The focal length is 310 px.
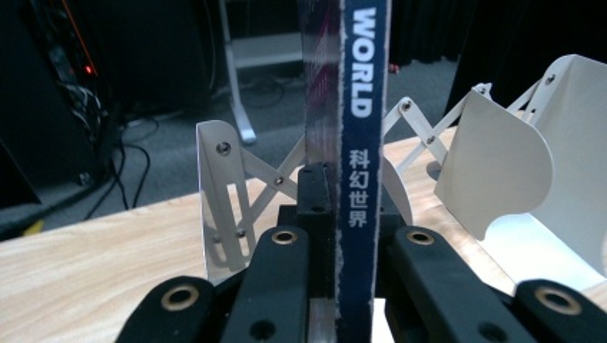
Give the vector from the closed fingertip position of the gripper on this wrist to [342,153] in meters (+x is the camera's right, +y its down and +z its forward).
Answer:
(-0.003, -0.011, -0.058)

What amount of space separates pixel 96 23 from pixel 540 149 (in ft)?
5.987

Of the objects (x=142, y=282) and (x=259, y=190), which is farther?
(x=259, y=190)

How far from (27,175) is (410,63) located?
7.925 feet

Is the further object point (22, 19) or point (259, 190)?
point (22, 19)

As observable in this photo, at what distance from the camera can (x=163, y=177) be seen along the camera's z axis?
54.98 inches

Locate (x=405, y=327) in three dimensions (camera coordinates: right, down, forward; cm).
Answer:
(2.2, 3.4, 6.7)

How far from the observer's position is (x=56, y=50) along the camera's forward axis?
1.331 meters

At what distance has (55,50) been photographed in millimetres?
1319

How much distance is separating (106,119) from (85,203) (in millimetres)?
486

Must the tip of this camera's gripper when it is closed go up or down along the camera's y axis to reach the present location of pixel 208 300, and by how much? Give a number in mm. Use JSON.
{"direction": "down", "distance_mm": 17}

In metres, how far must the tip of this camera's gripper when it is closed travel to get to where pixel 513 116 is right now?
0.204

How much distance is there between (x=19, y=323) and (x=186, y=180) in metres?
1.147

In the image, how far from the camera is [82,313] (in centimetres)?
27.5

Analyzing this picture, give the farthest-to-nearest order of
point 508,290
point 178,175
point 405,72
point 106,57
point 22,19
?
1. point 405,72
2. point 106,57
3. point 178,175
4. point 22,19
5. point 508,290

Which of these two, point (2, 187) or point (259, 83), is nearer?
point (2, 187)

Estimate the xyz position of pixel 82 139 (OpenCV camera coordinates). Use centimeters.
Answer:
(-88.3, -13.1, 123.0)

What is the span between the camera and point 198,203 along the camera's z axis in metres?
0.377

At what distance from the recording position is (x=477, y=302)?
54mm

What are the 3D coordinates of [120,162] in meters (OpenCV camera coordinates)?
(-0.875, -0.047, 1.479)

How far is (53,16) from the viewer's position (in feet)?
4.382

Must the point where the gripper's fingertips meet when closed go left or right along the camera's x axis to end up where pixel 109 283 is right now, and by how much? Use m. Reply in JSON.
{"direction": "left", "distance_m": 0.197}

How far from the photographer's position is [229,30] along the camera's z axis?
160.4 centimetres

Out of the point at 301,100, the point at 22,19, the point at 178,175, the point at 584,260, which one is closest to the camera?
the point at 584,260

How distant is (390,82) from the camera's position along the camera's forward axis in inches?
86.31

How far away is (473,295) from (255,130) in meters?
1.669

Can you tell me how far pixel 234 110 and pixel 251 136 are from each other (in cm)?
28.2
